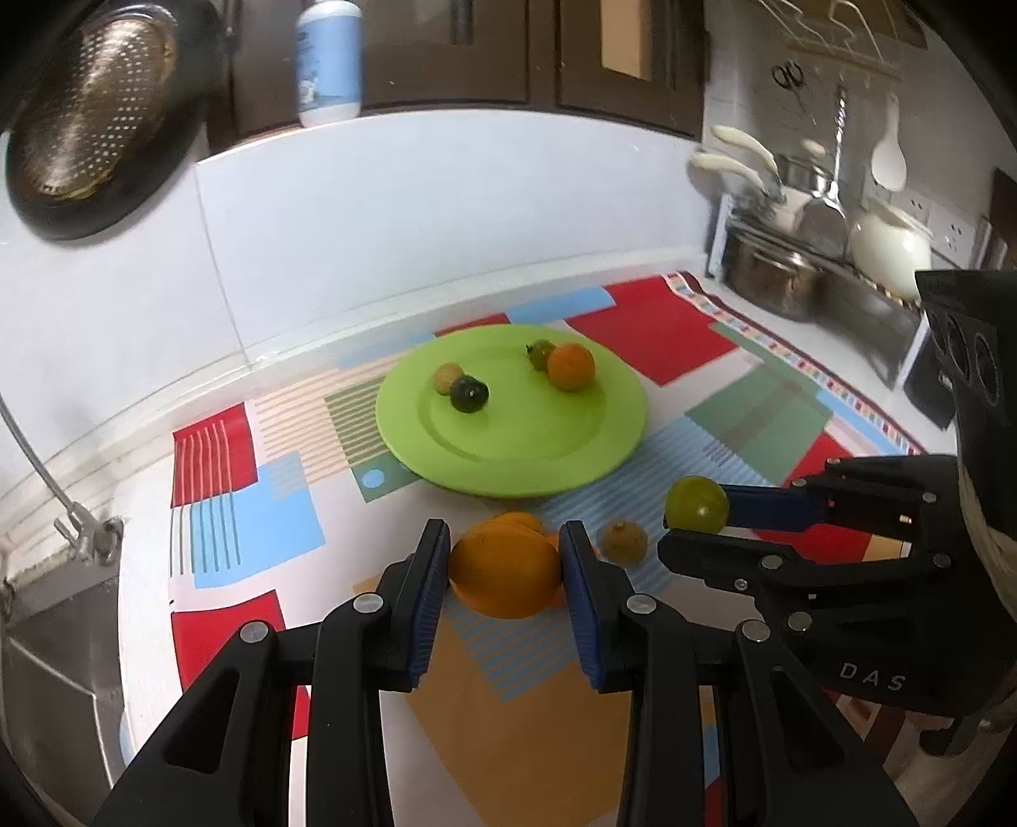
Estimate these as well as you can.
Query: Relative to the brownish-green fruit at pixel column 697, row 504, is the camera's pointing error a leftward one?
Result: Yes
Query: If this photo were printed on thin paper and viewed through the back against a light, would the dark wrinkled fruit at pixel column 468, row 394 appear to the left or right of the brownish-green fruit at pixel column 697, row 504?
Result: Right
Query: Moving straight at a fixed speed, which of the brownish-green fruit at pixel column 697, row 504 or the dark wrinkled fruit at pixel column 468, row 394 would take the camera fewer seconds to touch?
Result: The brownish-green fruit
